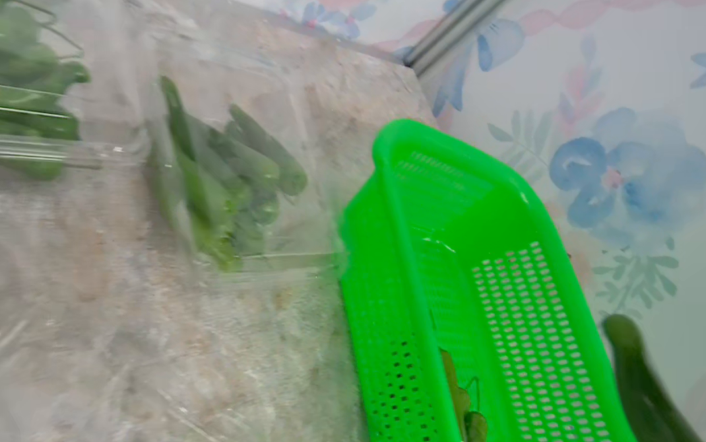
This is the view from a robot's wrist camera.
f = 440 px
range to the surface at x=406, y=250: 0.31 m.
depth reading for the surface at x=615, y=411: 0.44 m.
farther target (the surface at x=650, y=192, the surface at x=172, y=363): The surface at x=650, y=192.
